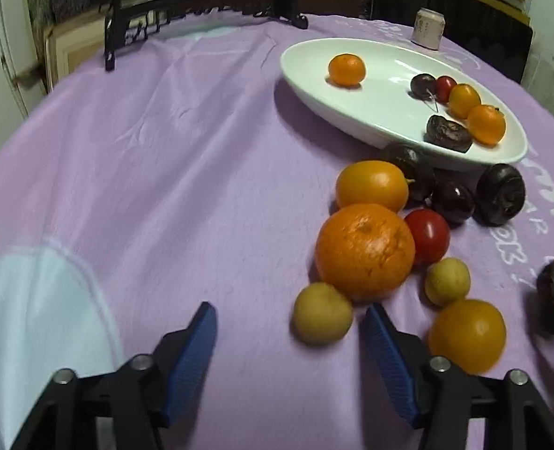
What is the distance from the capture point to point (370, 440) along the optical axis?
0.282 ft

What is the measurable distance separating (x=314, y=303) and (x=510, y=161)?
0.594 feet

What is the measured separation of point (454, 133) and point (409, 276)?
0.130 m

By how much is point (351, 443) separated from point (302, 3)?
1324 millimetres

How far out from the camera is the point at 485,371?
3.42 inches

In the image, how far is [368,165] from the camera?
0.466 ft

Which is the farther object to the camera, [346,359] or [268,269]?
[268,269]

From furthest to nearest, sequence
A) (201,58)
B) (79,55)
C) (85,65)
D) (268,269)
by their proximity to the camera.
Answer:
(79,55), (85,65), (201,58), (268,269)

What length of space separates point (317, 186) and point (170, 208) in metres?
0.089

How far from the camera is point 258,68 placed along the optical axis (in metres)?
0.285

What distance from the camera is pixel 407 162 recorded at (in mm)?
150

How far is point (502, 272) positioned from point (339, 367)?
121mm

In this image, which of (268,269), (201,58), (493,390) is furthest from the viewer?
(201,58)

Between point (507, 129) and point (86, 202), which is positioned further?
point (507, 129)

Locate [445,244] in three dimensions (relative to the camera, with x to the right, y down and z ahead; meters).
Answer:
(0.084, 0.009, 0.127)

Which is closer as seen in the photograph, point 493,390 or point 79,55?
point 493,390

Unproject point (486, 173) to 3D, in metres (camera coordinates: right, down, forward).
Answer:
(0.135, -0.034, 0.148)

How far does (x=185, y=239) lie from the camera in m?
0.143

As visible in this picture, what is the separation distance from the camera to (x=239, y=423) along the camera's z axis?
9.2cm

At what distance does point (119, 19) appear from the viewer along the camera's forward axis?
351 mm

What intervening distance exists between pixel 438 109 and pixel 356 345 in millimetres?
258

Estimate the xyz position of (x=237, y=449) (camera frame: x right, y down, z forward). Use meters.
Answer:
(-0.016, 0.086, 0.085)

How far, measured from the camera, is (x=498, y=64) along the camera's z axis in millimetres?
992
